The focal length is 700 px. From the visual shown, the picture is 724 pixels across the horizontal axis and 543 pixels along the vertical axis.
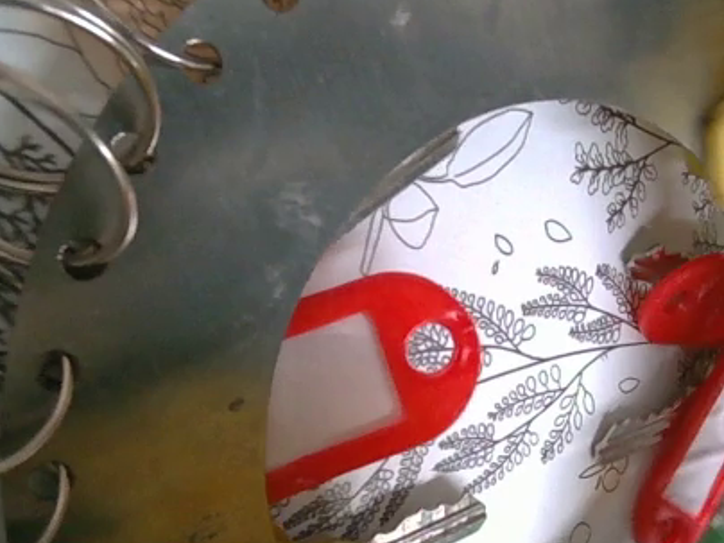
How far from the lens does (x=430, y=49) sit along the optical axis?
88 millimetres

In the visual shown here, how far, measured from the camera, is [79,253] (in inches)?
2.84

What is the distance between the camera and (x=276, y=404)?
8.9cm

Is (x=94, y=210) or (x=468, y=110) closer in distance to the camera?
(x=94, y=210)

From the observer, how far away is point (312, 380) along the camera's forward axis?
9.1 cm

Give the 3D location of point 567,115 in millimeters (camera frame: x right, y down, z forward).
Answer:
(35, -26, 119)

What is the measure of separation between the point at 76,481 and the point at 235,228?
0.105ft

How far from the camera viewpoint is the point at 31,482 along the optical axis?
0.07 metres

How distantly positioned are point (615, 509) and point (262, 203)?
3.84 inches

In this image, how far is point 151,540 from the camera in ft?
0.26

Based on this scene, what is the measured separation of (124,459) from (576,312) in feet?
0.27

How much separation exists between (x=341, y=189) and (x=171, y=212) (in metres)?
0.02

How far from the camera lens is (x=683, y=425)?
5.48 inches

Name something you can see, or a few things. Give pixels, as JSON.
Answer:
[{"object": "keyring", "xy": [180, 344]}]

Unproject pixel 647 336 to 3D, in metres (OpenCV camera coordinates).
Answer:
(0.056, 0.013, 0.134)

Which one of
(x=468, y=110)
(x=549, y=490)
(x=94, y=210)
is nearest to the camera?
(x=94, y=210)

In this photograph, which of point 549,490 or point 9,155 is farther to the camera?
point 549,490

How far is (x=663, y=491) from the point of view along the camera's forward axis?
0.14 metres
